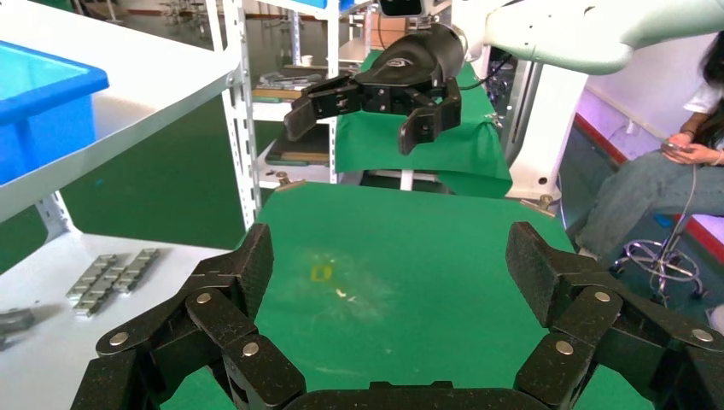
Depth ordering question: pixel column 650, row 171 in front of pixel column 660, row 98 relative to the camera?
yes
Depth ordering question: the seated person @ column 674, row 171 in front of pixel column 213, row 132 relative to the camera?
yes
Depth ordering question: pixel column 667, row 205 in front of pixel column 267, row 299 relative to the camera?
no
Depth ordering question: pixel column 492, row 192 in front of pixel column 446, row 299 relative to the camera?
no
